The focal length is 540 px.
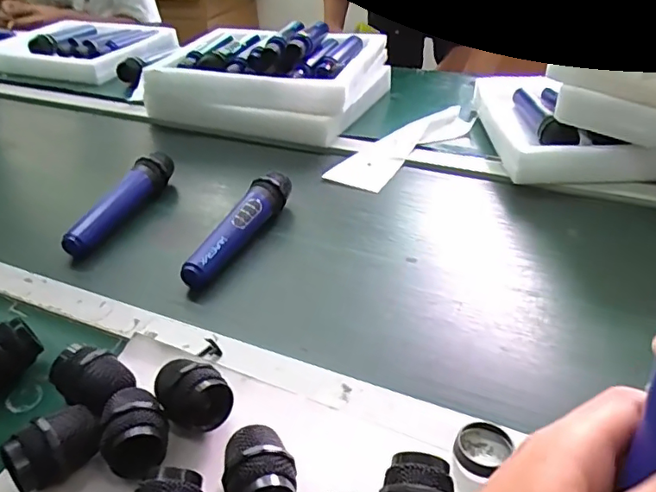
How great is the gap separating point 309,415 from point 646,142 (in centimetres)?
55.3

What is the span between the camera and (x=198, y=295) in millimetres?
576

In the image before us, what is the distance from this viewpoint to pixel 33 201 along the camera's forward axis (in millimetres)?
1372

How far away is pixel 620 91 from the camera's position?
66.5cm

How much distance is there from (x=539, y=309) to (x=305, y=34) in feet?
1.993

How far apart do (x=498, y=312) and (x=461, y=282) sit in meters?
0.058

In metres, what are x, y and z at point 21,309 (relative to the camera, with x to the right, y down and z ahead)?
(-0.315, 0.065, 0.555)

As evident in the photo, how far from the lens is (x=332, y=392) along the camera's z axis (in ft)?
1.481

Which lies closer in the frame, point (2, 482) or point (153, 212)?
point (2, 482)

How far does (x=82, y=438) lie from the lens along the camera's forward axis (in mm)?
391

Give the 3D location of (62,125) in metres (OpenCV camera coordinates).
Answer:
(-0.733, -0.333, 1.493)

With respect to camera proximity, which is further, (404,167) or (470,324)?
(404,167)

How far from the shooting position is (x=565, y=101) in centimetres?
69.3

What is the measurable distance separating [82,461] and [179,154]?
71.6 cm

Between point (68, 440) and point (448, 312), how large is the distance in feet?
1.166

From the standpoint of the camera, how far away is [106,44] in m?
1.192

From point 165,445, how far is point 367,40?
84.9 cm

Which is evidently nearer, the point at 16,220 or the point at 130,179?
the point at 130,179

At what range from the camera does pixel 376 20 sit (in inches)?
68.24

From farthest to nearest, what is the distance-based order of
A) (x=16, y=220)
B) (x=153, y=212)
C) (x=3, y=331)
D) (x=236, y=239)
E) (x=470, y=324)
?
(x=16, y=220) > (x=153, y=212) > (x=236, y=239) > (x=470, y=324) > (x=3, y=331)

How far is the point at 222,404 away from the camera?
0.414 meters

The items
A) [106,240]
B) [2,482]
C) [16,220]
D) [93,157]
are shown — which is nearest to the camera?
[2,482]

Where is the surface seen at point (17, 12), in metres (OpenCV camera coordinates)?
(-0.898, -0.676, 1.564)
